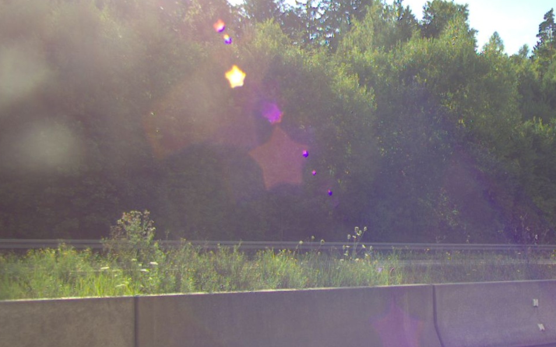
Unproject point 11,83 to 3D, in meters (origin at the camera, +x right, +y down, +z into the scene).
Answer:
(-10.17, -3.27, 24.33)

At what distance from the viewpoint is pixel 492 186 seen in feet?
110

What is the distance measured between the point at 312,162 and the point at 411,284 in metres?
26.1

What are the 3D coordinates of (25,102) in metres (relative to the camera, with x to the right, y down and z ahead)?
(-9.89, -2.63, 24.80)

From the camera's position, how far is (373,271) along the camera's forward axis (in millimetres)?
6801

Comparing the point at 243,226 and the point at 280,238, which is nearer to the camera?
the point at 280,238

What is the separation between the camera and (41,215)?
2534cm

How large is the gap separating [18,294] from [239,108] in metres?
23.1

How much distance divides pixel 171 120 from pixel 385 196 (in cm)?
1363

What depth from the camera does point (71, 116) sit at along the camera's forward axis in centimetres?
2478

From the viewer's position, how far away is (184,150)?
1143 inches

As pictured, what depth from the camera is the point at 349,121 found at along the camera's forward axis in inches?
1200

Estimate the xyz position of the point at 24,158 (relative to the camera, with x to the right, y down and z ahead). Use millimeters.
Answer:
(-10429, -543, 25772)

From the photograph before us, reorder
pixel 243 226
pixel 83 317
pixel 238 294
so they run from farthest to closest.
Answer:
1. pixel 243 226
2. pixel 238 294
3. pixel 83 317

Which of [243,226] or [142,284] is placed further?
[243,226]

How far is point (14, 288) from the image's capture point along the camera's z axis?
568 centimetres

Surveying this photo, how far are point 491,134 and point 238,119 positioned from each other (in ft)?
46.9

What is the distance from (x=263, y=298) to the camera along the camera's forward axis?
599cm

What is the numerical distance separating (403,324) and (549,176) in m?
37.9

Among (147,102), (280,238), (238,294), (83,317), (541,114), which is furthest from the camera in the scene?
(541,114)

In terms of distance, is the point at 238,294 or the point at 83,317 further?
the point at 238,294

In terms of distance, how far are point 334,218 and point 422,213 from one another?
555 cm

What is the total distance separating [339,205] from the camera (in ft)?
107
